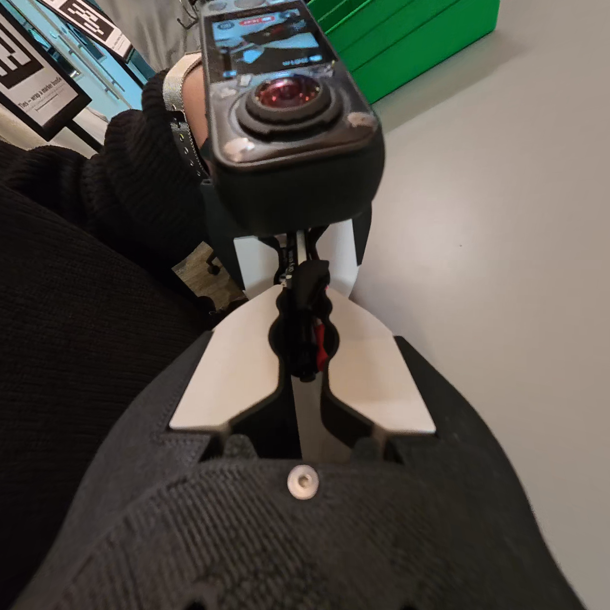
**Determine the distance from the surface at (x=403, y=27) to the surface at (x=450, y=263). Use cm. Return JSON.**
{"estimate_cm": 31}

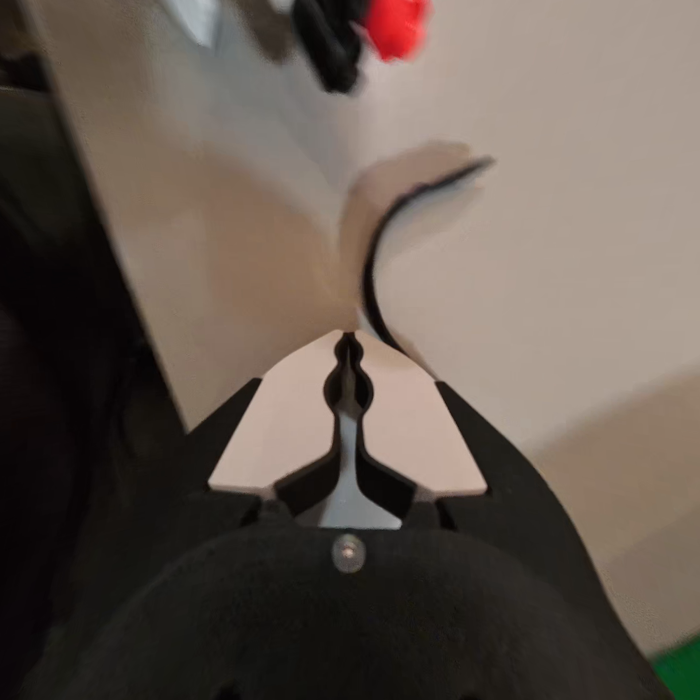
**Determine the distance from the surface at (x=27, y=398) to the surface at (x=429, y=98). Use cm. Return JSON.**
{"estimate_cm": 27}

